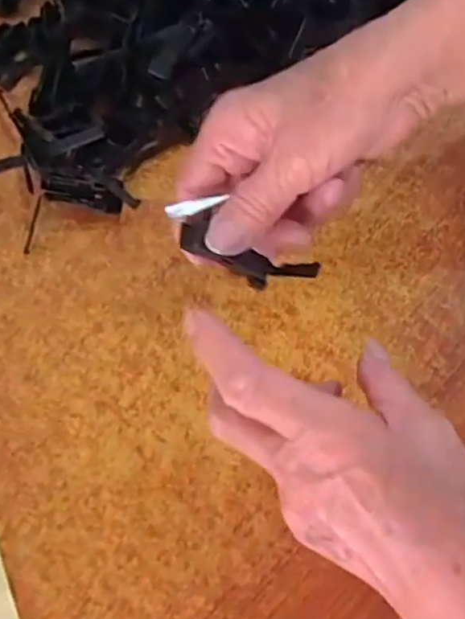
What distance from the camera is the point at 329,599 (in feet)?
0.92

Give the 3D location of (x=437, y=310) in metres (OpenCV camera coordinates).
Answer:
(0.120, 0.001, 0.318)

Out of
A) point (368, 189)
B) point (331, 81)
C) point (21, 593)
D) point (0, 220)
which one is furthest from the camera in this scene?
point (0, 220)

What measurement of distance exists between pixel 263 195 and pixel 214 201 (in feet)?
0.10

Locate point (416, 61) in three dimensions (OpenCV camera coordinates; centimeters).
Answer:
(7.9, -10.5, 23.1)

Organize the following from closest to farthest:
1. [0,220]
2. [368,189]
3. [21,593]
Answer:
[21,593], [368,189], [0,220]

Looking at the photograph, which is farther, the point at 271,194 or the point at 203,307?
the point at 203,307

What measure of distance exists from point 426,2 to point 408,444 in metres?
0.18

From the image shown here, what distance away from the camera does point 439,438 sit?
0.22m

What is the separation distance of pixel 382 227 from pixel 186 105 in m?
0.15

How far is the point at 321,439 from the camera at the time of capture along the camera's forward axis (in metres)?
0.21

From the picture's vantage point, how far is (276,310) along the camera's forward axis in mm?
339

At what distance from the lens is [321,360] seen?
0.32 meters

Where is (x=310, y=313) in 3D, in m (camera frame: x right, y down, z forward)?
(0.049, 0.002, 0.335)

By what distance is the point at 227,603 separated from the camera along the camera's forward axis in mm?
289

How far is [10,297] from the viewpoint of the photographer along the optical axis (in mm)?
377

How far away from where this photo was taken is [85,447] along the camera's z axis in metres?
0.33

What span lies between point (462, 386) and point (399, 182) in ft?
0.45

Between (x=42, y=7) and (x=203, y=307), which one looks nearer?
(x=203, y=307)

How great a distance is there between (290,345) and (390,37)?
0.554 ft

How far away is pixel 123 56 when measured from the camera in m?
0.38

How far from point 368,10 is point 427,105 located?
124 millimetres
